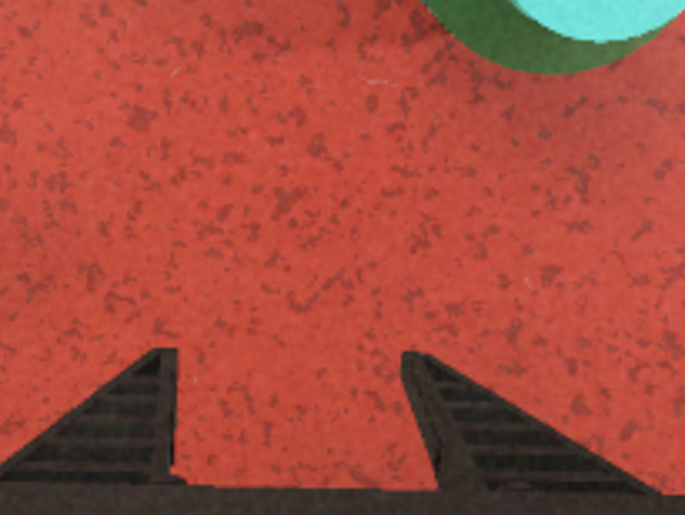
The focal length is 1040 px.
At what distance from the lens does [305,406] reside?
0.949 feet

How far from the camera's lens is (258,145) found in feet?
0.876

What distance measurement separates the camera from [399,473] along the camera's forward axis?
0.295 meters

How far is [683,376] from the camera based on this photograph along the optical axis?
0.286 metres

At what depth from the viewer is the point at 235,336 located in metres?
0.283

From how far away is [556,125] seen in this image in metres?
0.266
